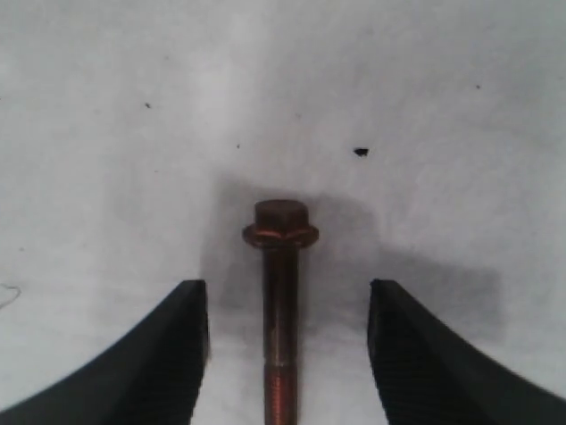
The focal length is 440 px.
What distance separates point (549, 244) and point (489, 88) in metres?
0.05

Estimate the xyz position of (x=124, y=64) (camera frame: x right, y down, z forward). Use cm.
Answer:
(-4.5, -4.2, 12.5)

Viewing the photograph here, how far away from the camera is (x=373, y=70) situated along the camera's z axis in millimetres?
123

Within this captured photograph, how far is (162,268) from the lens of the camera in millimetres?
137

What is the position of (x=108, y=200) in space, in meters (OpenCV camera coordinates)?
(-0.053, -0.004, 0.133)

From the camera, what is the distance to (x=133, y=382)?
72 millimetres

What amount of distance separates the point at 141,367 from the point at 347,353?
0.263 feet

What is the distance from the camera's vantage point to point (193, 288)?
0.355 ft

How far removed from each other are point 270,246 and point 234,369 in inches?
1.80

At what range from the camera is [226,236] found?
134mm

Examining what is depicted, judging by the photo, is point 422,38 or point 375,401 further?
point 375,401

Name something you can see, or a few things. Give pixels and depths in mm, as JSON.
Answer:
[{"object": "bolt", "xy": [280, 266], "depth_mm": 128}]

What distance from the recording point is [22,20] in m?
0.12

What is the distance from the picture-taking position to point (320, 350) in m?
0.14

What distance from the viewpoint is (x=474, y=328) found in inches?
5.42

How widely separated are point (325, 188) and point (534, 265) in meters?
0.07
